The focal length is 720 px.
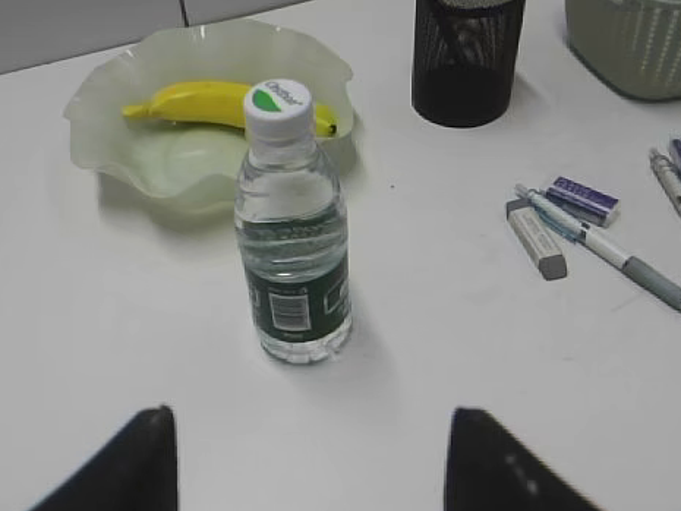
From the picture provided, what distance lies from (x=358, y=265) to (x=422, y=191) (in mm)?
86

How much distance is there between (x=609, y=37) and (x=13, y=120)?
19.22 inches

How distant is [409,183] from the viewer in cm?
53.1

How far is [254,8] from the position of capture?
0.713 m

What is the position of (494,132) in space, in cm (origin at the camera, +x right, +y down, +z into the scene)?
(11.8, -9.5, 56.8)

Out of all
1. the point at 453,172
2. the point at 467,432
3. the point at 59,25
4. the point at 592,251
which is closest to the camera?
the point at 467,432

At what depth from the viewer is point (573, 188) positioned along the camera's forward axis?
504mm

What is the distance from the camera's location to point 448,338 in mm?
434

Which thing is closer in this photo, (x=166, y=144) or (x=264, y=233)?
(x=264, y=233)

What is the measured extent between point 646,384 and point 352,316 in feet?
0.550

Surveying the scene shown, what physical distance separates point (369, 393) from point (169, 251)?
0.178m

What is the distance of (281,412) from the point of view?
0.403 metres

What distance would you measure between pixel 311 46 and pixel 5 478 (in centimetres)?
37.6

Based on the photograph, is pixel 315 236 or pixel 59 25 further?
pixel 59 25

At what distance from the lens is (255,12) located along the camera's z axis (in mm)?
718

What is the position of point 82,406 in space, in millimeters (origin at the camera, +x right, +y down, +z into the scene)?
(-150, 88, 410)

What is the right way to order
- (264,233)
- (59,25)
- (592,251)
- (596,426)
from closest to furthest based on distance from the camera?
(264,233), (596,426), (592,251), (59,25)

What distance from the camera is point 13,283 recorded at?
1.569 feet

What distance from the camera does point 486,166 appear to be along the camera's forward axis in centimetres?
54.1

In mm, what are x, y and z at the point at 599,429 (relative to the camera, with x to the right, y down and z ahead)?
(136, 92, 391)

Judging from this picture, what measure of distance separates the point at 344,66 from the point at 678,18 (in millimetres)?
231

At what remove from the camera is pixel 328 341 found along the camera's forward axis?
1.351 ft

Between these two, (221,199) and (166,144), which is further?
(166,144)
